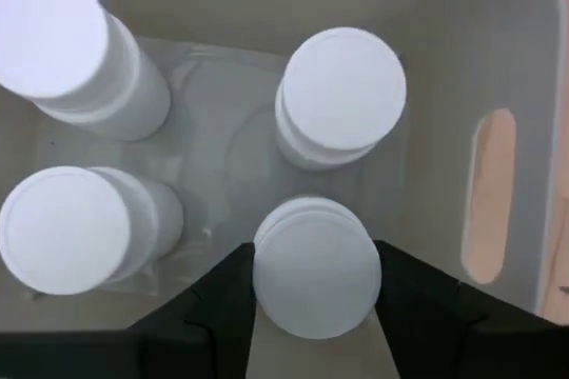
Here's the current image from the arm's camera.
What's the straight-line gap from fingertip to the white cap at column 62, row 226, in centimetres? Return JSON. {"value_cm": 7.2}
